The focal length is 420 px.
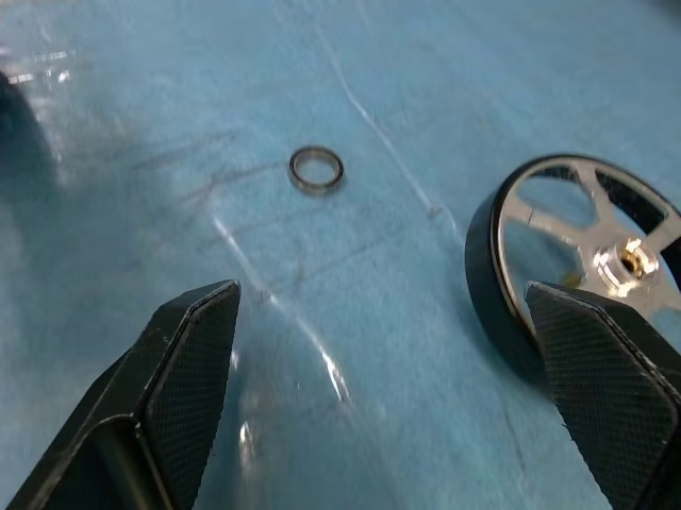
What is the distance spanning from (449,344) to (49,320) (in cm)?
11.4

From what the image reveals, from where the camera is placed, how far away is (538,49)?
21.9cm

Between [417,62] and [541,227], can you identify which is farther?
[417,62]

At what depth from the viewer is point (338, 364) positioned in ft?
0.400

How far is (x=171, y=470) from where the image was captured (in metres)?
0.064

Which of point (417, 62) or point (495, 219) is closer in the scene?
point (495, 219)

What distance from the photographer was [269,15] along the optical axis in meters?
0.187

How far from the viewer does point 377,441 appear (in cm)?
11.4

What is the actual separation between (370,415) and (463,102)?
141 mm

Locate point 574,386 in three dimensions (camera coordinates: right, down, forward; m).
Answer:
(0.047, 0.025, 0.082)

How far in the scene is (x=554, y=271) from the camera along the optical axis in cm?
15.8

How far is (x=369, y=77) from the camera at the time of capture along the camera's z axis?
181mm

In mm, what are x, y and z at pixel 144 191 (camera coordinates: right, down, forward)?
(-62, -21, 136)

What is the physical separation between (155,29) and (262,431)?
161 mm

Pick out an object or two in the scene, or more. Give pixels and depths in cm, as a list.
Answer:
- rotor (580, 267): 13.1 cm

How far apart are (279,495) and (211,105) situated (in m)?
0.132

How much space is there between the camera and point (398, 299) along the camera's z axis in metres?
0.135

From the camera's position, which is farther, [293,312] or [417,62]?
[417,62]
